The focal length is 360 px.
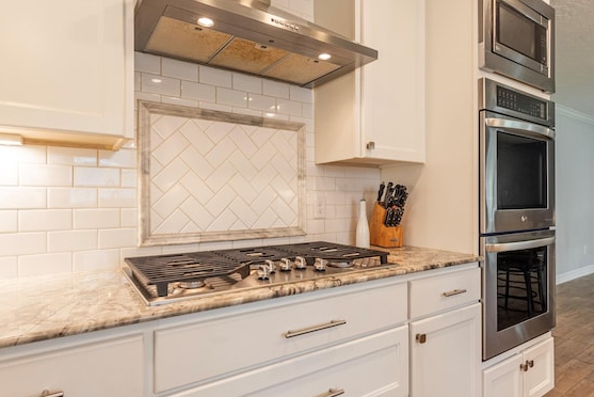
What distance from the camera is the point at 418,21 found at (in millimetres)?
1989

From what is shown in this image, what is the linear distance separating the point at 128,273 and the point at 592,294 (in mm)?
5414

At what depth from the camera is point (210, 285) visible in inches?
43.1

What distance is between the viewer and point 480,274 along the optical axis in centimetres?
175

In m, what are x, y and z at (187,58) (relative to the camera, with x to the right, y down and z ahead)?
(-0.49, -0.62, 1.59)

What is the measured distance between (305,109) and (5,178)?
138 cm

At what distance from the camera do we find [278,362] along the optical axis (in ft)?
3.62

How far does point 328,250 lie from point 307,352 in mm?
603

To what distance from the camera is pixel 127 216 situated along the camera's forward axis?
4.89ft

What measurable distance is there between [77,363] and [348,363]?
84cm

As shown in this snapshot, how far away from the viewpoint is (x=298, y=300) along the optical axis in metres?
1.15

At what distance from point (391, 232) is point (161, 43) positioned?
4.79 feet

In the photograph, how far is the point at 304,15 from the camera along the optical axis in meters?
1.99

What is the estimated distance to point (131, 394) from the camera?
2.88 feet

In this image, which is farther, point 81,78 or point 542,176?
point 542,176

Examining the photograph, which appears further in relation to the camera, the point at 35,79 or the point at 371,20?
the point at 371,20

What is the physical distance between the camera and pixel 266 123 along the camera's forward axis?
186 cm

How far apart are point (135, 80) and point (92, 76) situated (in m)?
0.42

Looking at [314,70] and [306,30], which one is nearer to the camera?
[306,30]

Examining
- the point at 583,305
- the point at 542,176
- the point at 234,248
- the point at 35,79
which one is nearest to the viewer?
the point at 35,79

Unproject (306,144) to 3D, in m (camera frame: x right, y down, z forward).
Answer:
(0.05, -0.30, 2.01)

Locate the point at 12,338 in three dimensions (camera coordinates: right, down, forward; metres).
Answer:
(-0.59, 0.29, 0.74)

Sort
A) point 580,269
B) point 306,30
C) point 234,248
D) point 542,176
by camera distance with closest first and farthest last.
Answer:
point 306,30 < point 234,248 < point 542,176 < point 580,269
